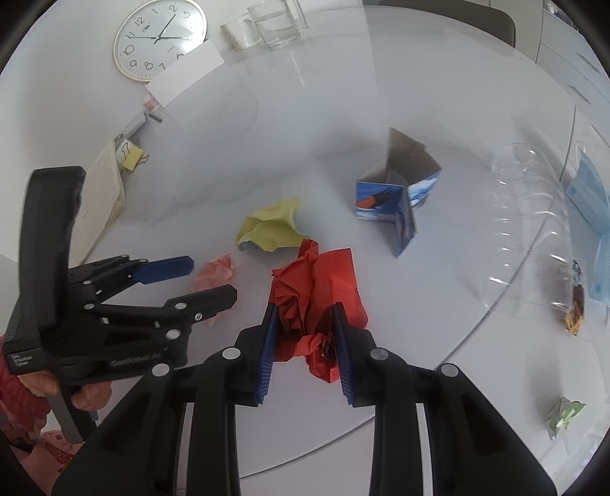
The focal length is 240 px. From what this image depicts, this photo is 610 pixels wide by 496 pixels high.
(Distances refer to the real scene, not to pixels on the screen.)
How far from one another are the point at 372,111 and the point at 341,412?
286mm

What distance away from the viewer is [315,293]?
114mm

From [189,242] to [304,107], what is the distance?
210 millimetres

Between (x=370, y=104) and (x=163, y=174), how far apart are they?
0.302 m

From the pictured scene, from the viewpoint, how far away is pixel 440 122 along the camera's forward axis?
19.3 centimetres

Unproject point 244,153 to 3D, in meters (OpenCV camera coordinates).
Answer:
(-0.069, -0.113, 0.250)

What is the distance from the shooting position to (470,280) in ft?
0.462

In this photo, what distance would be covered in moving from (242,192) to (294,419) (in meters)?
0.211

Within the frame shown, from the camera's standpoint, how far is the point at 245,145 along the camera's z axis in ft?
0.841

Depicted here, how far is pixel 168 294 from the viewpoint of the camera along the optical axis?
0.213 meters

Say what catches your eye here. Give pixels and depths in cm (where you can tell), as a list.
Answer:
- clear plastic bottle [533,228]
- notepad [102,198]
- wall clock [161,37]
- green crumpled scrap [563,416]
- crumpled red paper [317,289]: 11.5 cm
- crushed blue carton [397,198]: 14.1 cm

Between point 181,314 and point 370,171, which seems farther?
point 370,171

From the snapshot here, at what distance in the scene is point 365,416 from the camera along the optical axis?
0.429ft

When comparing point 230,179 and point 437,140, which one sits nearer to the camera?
point 437,140

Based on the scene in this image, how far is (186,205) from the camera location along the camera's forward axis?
250mm

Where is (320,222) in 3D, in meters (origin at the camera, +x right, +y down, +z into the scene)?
(0.013, -0.024, 0.191)

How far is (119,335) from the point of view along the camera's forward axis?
8.6 centimetres
